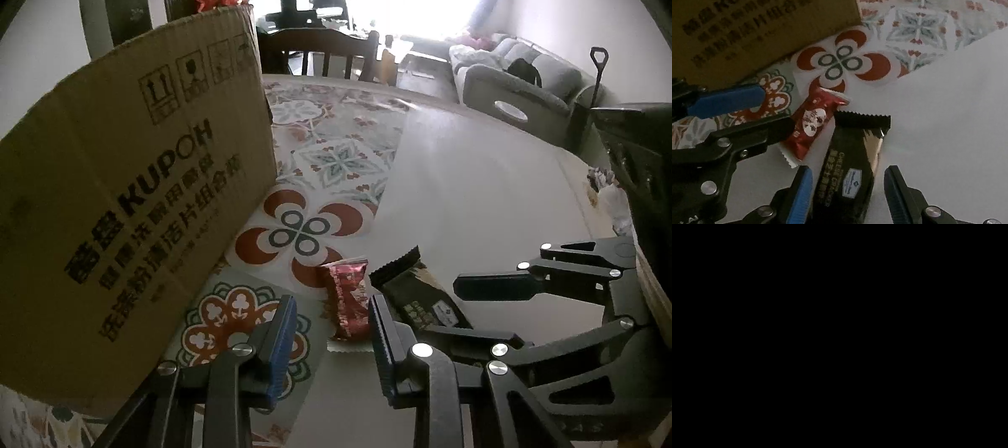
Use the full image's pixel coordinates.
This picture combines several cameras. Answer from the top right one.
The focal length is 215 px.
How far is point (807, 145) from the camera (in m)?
0.147
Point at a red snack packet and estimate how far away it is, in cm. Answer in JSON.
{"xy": [813, 124], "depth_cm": 14.8}
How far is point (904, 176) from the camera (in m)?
0.129
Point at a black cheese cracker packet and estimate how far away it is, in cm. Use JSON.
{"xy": [847, 180], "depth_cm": 12.7}
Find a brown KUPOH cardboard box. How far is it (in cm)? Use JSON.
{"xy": [747, 3], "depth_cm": 15.4}
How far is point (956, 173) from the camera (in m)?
0.121
